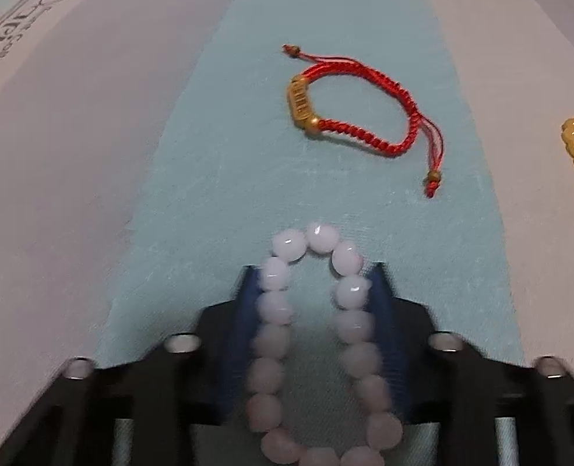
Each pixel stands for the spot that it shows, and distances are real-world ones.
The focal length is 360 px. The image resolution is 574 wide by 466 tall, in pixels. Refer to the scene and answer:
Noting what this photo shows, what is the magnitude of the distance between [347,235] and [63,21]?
281mm

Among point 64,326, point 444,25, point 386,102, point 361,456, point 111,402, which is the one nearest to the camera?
point 111,402

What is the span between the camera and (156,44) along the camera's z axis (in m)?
0.187

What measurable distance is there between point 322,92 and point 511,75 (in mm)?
129

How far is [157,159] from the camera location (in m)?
0.146

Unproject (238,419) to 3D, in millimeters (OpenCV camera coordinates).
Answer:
(-16, 57, 99)

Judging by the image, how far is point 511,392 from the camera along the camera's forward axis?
62mm

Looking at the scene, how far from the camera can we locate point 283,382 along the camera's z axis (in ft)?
0.344

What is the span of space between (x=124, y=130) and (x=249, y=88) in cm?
6.4

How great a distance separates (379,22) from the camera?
0.652 ft

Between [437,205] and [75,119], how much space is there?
0.593ft

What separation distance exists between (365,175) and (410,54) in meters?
0.099

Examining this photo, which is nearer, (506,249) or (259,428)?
(259,428)

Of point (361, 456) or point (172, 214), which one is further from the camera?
point (172, 214)

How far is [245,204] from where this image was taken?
13.5 centimetres

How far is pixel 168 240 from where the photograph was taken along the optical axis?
12.8cm

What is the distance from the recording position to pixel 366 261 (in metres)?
0.124

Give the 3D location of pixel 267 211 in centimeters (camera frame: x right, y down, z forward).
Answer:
(-0.7, -0.8, 13.4)

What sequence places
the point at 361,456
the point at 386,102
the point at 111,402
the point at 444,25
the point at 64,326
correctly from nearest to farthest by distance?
the point at 111,402, the point at 361,456, the point at 64,326, the point at 386,102, the point at 444,25

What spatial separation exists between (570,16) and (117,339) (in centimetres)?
46.9

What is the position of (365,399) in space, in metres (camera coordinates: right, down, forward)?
(0.023, 0.052, 0.100)

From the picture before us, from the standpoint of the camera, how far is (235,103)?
161 millimetres

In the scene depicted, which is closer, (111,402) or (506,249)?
(111,402)
